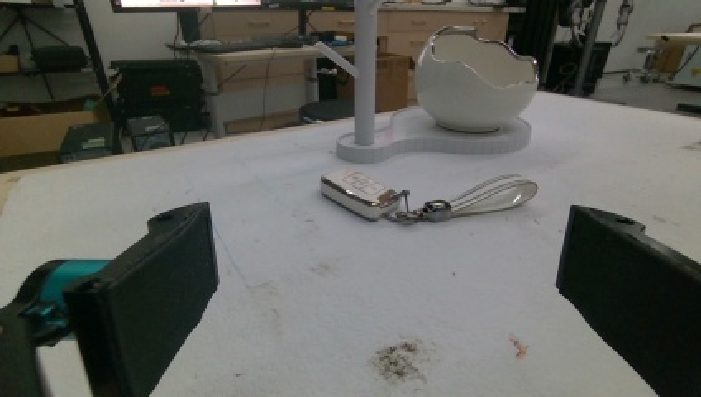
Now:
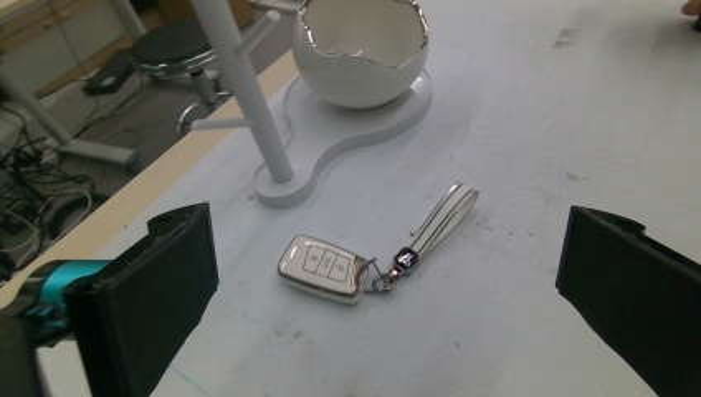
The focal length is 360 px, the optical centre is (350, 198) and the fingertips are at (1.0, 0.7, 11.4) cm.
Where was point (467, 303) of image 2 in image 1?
[482, 254]
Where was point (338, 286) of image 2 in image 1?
[364, 196]
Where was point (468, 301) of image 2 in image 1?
[485, 253]
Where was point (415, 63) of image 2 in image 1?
[517, 98]
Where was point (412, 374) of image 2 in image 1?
[395, 275]
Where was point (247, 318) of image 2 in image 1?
[277, 200]
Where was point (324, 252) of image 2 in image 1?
[366, 178]
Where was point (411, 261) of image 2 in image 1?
[441, 209]
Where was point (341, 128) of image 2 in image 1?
[431, 133]
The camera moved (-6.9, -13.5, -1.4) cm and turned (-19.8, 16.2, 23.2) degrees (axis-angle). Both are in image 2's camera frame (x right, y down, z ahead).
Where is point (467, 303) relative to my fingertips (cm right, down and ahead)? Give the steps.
In image 1: (482, 254)
Lens distortion: small
With the camera's turn undone = (482, 254) rotated by (19.8, -16.2, -23.2) degrees = (364, 96)
Disparity in y = 96 - 303 = -207 px
Pixels from centre = 96 - 198 = -102 px
Depth = (focal length * move down - pixels from centre * move ahead) / disparity = (360 * (-13.5) - (-102) * (-1.4)) / (-207) = (-4860 - 142.8) / (-207) = -5002.8 / (-207) = 24.2 cm
Right of the camera = (x - centre x) * depth / focal length = (467 - 350) * 24.2 / 360 = 7.9 cm
Down from the camera = (y - centre y) * depth / focal length = (303 - 198) * 24.2 / 360 = 7.1 cm
Offset = (right, down, depth) - fingertips = (7.9, 7.1, 24.2) - (1.0, 0.7, 11.4) = (6.9, 6.4, 12.8) cm
If I closed now, would that point be between the fingertips? no
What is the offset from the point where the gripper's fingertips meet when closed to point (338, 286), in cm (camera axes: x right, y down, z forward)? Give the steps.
In image 1: (364, 196)
Lens distortion: small
With the camera's turn undone = (364, 196) rotated by (19.8, -16.2, -23.2) degrees = (231, 83)
Disparity in y = 83 - 286 = -203 px
Pixels from centre = 83 - 198 = -115 px
Depth = (focal length * move down - pixels from centre * move ahead) / disparity = (360 * (-13.5) - (-115) * (-1.4)) / (-203) = (-4860 - 161) / (-203) = -5021 / (-203) = 24.7 cm
Right of the camera = (x - centre x) * depth / focal length = (338 - 350) * 24.7 / 360 = -0.8 cm
Down from the camera = (y - centre y) * depth / focal length = (286 - 198) * 24.7 / 360 = 6.0 cm
Offset = (right, down, depth) - fingertips = (-0.8, 6.0, 24.7) - (1.0, 0.7, 11.4) = (-1.8, 5.3, 13.3) cm
If I closed now, would that point be between the fingertips? no
